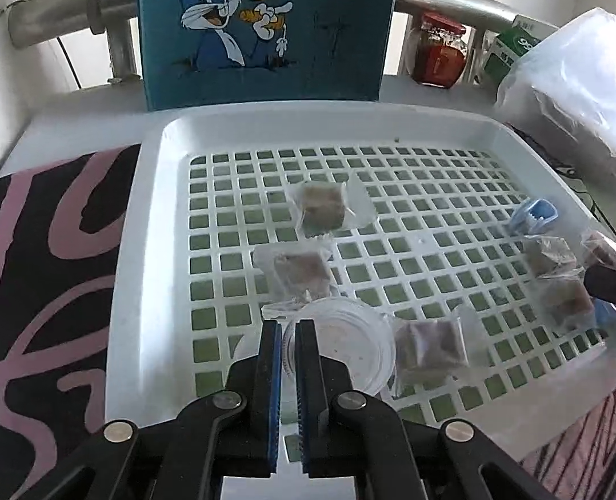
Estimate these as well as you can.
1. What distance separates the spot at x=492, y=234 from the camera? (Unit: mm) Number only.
213
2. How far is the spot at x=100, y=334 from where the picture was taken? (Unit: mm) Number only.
145
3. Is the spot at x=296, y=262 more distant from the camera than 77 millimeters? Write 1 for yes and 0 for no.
1
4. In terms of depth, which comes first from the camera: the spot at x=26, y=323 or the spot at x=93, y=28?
spot at x=26, y=323
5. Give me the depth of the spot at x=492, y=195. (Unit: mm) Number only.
244
